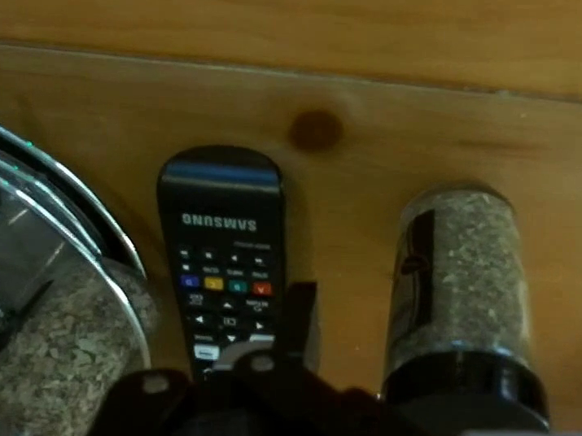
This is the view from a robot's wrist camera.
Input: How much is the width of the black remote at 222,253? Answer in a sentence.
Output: My estimate is 0.044 metres.
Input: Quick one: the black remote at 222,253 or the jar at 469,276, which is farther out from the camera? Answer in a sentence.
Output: The black remote is farther.
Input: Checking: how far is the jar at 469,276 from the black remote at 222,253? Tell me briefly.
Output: Roughly 0.090 metres in a straight line.
